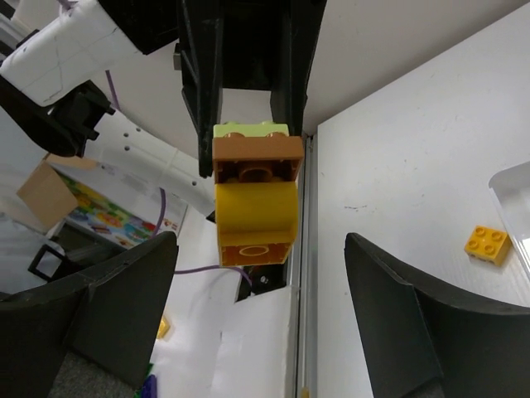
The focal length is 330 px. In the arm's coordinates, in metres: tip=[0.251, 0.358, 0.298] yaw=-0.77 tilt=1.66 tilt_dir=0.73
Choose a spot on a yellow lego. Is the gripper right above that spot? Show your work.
Yellow lego: pixel (255, 217)
Where the gripper would land: (267, 244)
Gap right in the picture ≈ 0.016 m (measured in the arm's xy plane; from this camera angle, the point appears left of the landing spot)
Gap up in the picture ≈ -0.012 m (measured in the arm's xy plane; from this camera angle, the point appears above the landing spot)
Picture right, in the arm's axes = (cos(yaw), sin(yaw)) = (cos(-0.77), sin(-0.77)) = (0.718, -0.696)
Picture up, in the arm's axes = (-sin(yaw), cos(yaw)) = (0.696, 0.718)
Move = gap right * picture right + gap up * picture up = 0.016 * (0.718, -0.696) + (-0.012) * (0.696, 0.718) = (0.003, -0.020) m
New position = tip + move = (0.251, 0.358) + (0.003, -0.020) = (0.254, 0.338) m
Length of the move = sqrt(0.003^2 + (-0.020)^2) = 0.02022 m
Lined up (within 0.02 m)? 0.02022 >= 0.02, so no
